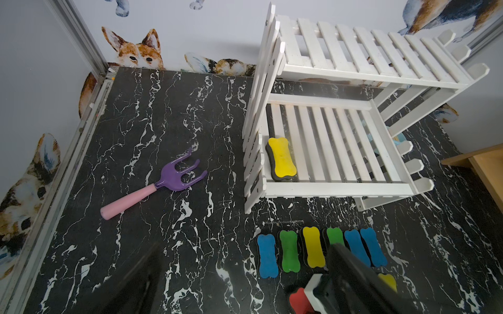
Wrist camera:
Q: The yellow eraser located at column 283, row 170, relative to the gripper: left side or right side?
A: right
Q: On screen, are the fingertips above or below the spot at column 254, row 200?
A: below
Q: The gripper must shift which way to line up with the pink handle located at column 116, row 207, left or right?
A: left
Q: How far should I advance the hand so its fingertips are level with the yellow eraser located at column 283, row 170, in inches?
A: 7.0 inches
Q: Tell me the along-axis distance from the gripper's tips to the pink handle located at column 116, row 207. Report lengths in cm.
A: 20.0 centimetres
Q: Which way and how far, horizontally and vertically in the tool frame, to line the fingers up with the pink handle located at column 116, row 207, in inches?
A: left 10.0 inches, down 6.2 inches
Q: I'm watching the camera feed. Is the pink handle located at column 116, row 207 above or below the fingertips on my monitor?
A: above
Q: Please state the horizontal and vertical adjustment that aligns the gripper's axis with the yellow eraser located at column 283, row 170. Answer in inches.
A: right 2.4 inches, down 2.5 inches
